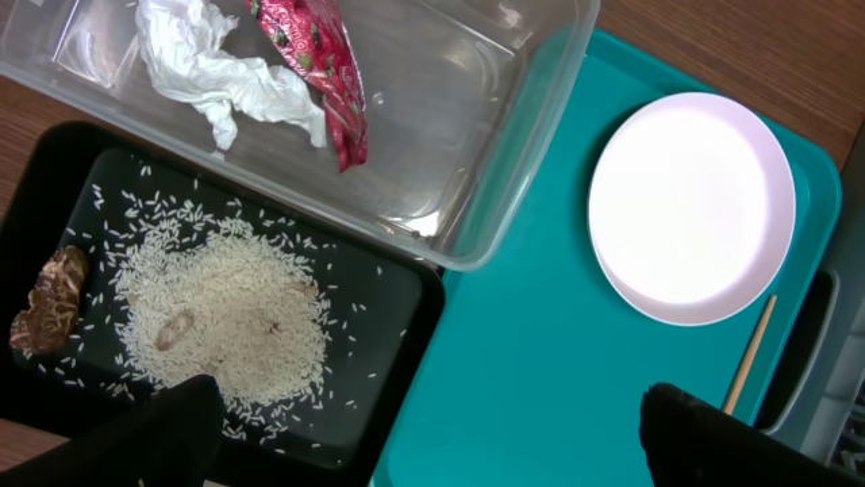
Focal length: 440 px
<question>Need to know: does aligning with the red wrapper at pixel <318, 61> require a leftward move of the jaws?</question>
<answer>yes</answer>
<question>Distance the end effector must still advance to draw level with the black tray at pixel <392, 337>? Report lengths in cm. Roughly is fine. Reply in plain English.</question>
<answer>Approx. 20 cm.</answer>
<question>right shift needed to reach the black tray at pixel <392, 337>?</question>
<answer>no</answer>
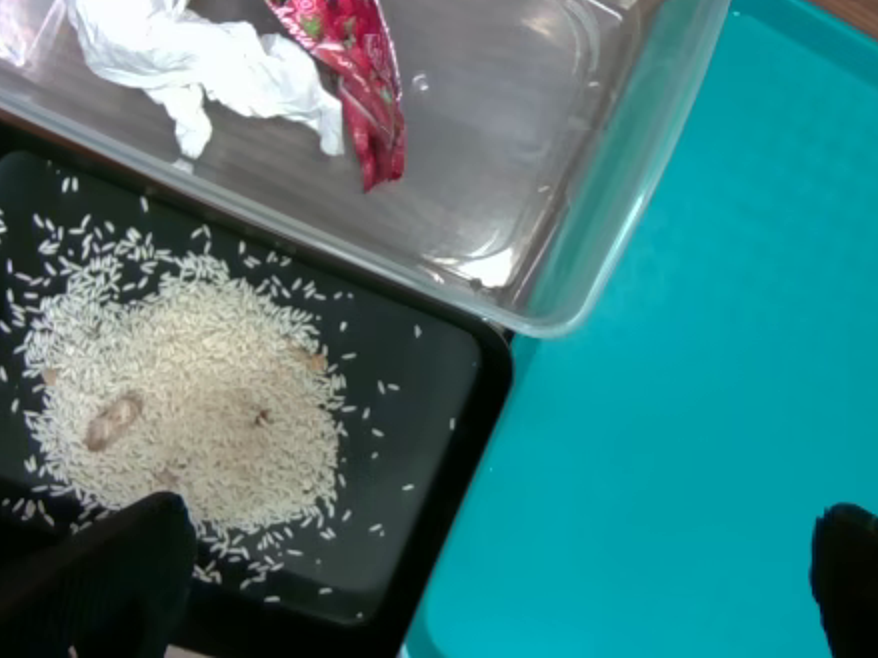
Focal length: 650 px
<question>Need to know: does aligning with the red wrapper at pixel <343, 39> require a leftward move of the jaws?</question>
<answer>yes</answer>
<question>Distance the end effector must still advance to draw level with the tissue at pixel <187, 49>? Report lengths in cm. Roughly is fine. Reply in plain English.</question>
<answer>Approx. 22 cm.</answer>
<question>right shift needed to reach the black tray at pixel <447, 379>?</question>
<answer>no</answer>
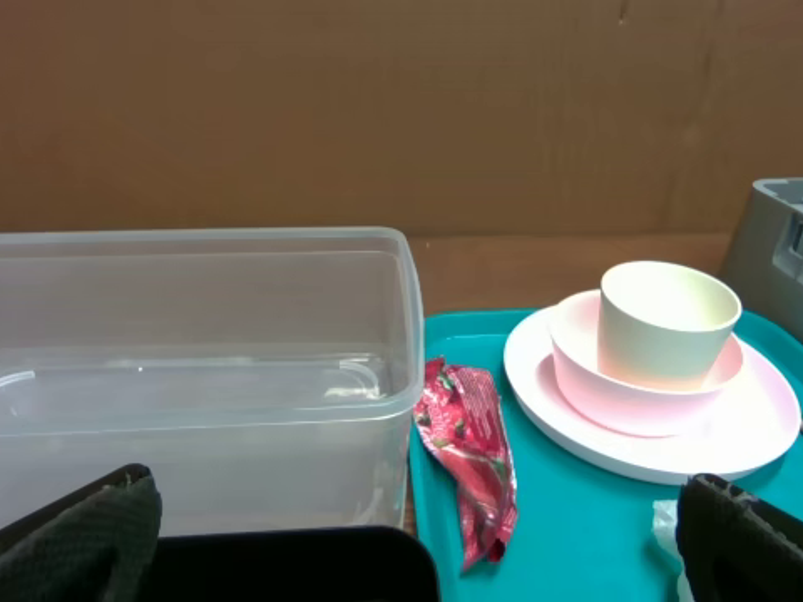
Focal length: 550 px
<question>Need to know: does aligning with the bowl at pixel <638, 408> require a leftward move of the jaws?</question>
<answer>no</answer>
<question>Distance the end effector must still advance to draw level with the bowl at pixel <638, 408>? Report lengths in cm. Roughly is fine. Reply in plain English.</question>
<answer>Approx. 18 cm.</answer>
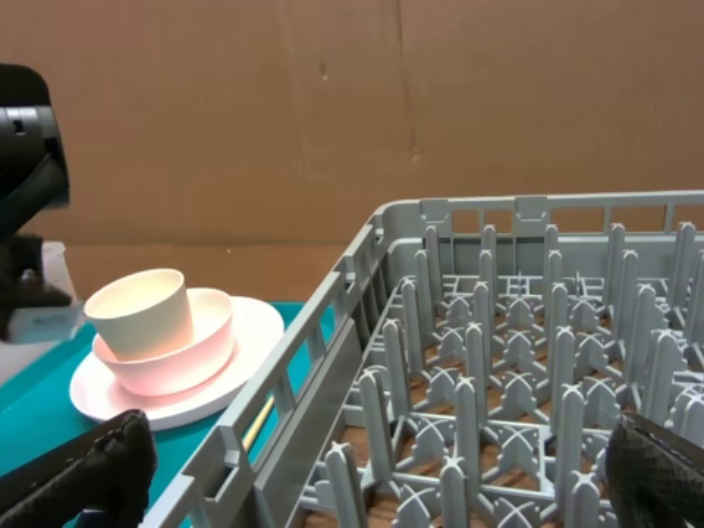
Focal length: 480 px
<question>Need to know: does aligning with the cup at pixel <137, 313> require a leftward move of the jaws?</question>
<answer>yes</answer>
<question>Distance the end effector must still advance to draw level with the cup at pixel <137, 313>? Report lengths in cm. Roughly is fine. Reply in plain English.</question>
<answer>Approx. 23 cm.</answer>
